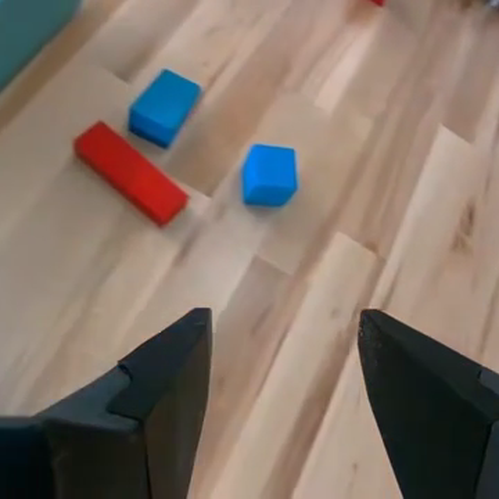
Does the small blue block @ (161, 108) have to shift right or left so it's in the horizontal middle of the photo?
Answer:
right
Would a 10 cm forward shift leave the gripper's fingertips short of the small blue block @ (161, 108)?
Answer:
yep
